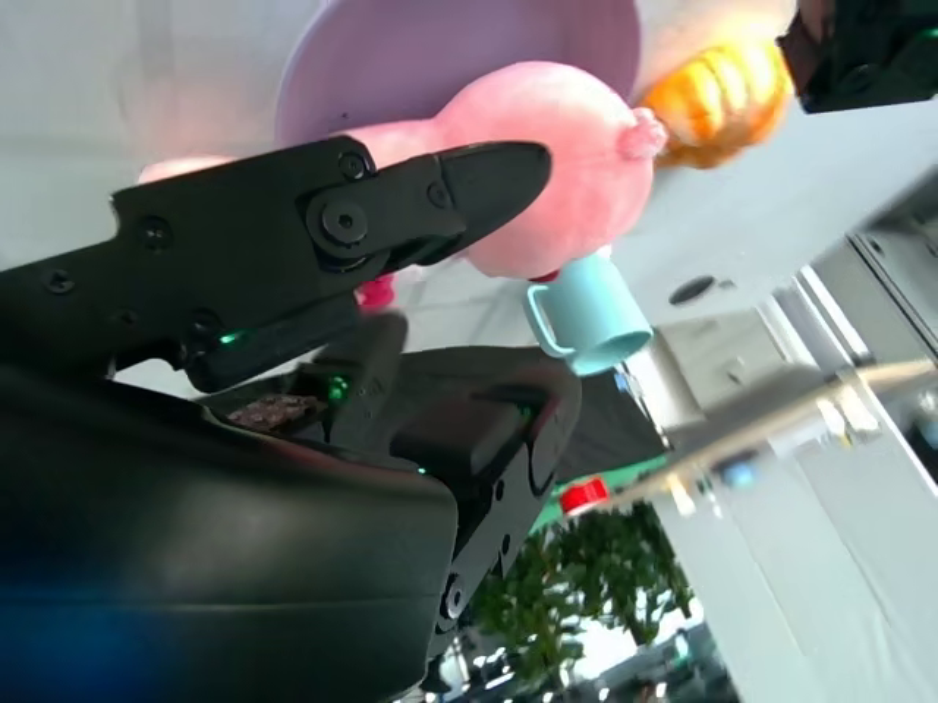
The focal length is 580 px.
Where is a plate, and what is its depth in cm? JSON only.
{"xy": [441, 60], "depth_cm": 29.4}
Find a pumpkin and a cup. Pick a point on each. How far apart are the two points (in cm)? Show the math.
Pumpkin: pixel (718, 91), depth ≈ 32.1 cm
Cup: pixel (594, 311), depth ≈ 45.9 cm
Gap across the image ≈ 12.0 cm
Depth gap = 45.9 - 32.1 = 13.8 cm
Distance = √(gap across the image² + depth gap²) = √(12.0² + 13.8²) = 18.3 cm
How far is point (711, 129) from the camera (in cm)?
33.1
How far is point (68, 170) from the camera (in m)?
0.271
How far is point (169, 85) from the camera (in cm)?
25.3
